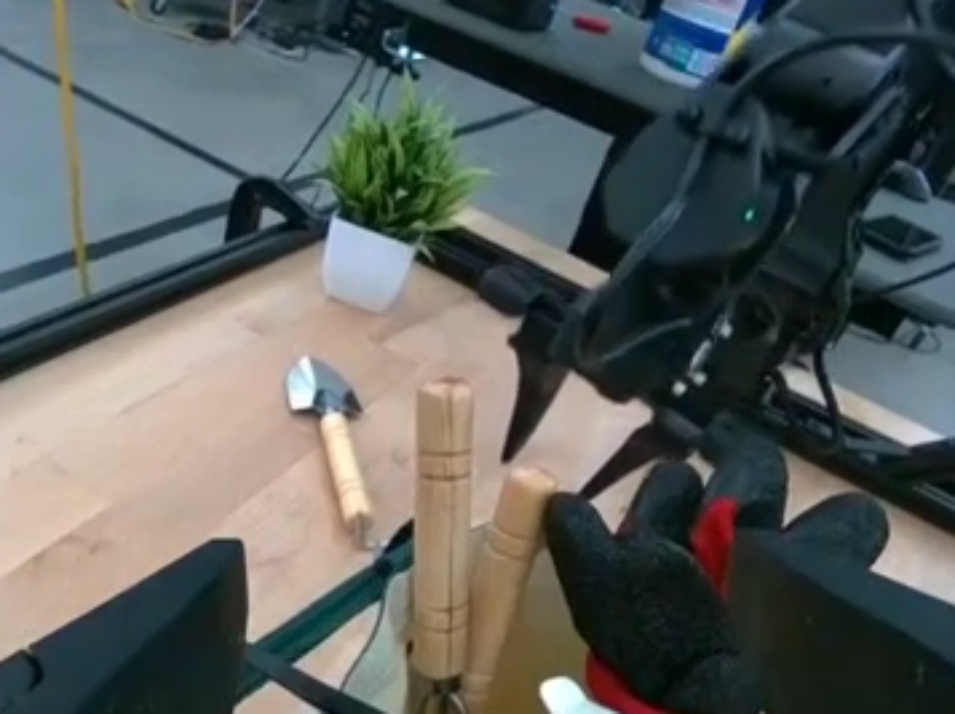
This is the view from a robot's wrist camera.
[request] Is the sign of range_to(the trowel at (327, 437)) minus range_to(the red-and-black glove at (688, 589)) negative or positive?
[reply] positive
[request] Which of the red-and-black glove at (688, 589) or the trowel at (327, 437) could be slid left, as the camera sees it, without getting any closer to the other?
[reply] the trowel
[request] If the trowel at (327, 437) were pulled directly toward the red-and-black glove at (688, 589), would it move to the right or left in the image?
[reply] right
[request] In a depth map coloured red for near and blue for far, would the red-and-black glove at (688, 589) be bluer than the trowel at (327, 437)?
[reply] no
